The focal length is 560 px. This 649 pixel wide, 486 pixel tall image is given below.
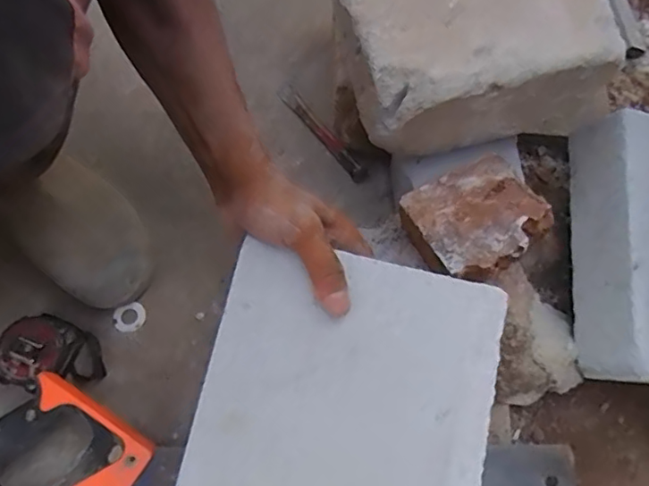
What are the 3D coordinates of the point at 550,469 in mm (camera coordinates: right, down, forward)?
(201, 202, 496)

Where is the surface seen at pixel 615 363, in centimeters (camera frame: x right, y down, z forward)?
(25.6, 10.6, 49.0)

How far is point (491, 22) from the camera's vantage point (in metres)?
0.465

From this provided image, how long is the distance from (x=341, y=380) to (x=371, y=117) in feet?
0.751

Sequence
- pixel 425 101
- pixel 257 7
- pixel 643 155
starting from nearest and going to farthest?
pixel 425 101, pixel 643 155, pixel 257 7

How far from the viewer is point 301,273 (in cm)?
39.3

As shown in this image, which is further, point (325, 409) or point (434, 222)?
point (434, 222)

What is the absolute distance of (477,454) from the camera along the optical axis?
0.369 meters

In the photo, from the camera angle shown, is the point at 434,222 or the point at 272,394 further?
the point at 434,222

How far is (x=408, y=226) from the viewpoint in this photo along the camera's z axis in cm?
48.7

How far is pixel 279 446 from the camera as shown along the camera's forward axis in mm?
364

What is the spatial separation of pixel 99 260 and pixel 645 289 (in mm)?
498

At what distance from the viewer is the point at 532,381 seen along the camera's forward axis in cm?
52.0

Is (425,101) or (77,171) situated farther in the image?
(77,171)

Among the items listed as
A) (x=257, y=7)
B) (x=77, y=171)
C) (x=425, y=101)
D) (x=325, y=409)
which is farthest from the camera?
(x=257, y=7)

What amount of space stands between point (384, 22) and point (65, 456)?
0.477 m

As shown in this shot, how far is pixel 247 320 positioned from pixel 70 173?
0.302m

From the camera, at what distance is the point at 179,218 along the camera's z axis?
60.3cm

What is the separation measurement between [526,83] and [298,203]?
217mm

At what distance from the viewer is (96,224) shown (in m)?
0.543

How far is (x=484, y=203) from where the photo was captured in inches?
18.66

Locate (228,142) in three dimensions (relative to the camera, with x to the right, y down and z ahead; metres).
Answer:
(-0.069, -0.072, 0.399)

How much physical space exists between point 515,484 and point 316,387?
0.799ft
